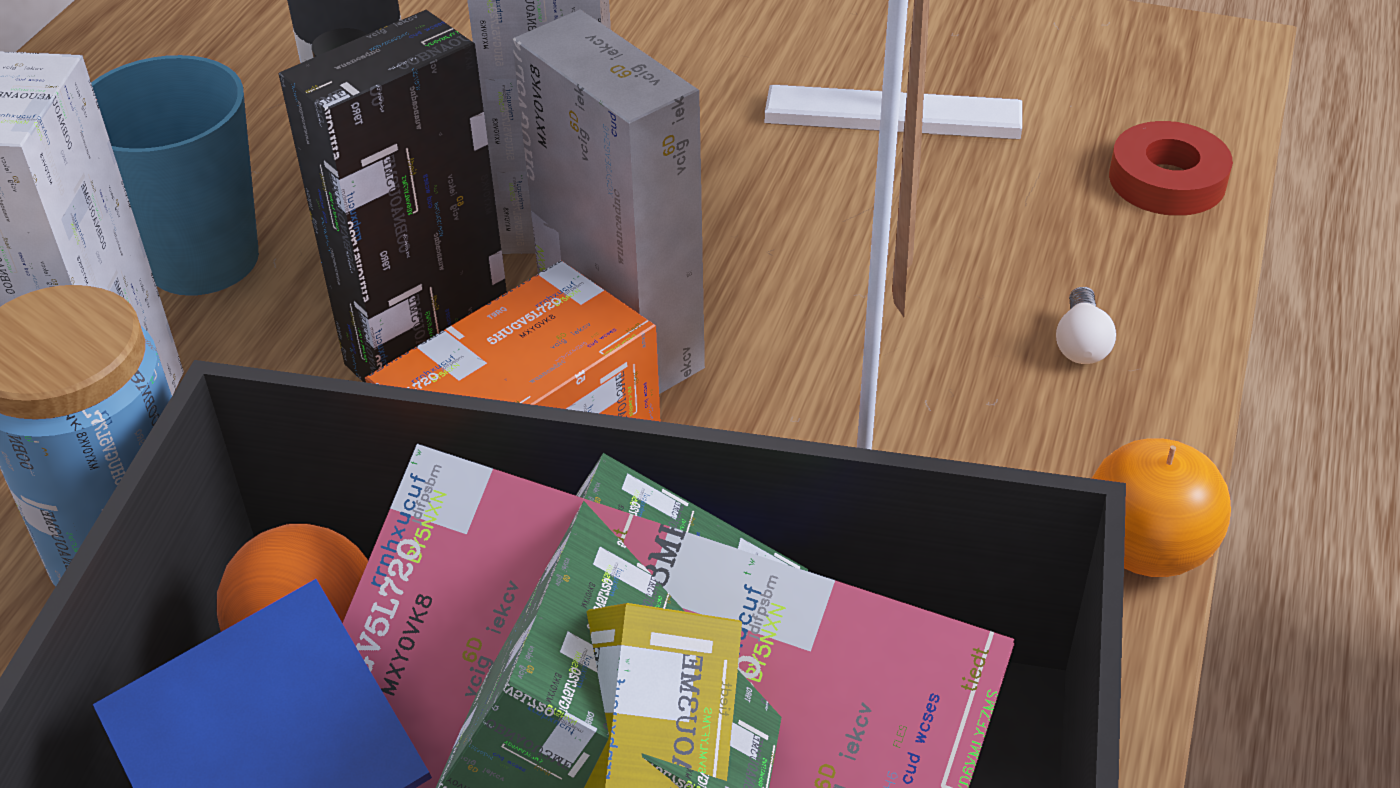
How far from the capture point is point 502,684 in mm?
558

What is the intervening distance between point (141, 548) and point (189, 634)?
70 mm

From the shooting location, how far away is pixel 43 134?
2.381 ft

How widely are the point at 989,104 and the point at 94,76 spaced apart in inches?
23.16

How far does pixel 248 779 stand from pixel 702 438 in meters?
0.22

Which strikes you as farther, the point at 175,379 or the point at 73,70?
the point at 175,379

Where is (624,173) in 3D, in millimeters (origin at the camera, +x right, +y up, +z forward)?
(-35, 103, 775)

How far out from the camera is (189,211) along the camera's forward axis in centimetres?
89.4

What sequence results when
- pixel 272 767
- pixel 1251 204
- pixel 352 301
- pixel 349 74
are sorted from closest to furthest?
1. pixel 272 767
2. pixel 349 74
3. pixel 352 301
4. pixel 1251 204

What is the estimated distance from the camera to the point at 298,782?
0.59 meters

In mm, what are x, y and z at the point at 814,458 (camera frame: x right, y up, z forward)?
(47, -26, 681)

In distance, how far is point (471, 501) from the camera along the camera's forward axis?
650 mm

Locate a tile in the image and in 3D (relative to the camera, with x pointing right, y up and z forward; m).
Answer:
[264, 710], at (-0.160, -0.116, 0.609)

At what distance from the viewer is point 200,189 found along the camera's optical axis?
887 millimetres

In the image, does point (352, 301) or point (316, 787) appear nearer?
point (316, 787)

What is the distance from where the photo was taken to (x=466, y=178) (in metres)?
0.83

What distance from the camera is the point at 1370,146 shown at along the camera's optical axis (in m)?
2.08

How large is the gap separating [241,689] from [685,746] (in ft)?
0.57

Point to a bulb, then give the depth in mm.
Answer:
(1085, 329), 869 mm
